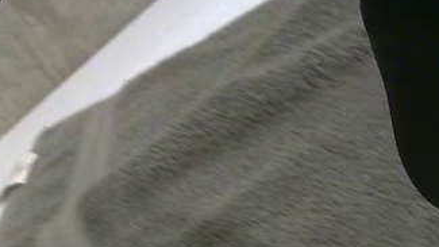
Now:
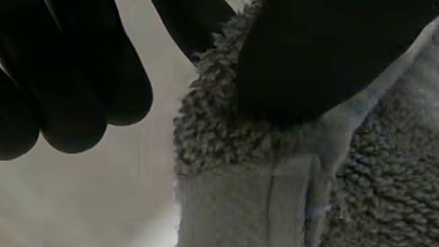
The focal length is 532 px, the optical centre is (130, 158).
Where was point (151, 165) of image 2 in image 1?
out of view
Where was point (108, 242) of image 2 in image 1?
out of view
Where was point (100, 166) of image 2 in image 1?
out of view
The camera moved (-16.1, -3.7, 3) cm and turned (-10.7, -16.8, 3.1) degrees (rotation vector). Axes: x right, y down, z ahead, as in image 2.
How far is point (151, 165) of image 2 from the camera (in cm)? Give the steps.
Match in image 1: out of view, so can't triangulate
Depth ≈ 62.6 cm
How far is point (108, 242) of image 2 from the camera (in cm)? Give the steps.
Match in image 1: out of view, so can't triangulate
Depth ≈ 63.9 cm
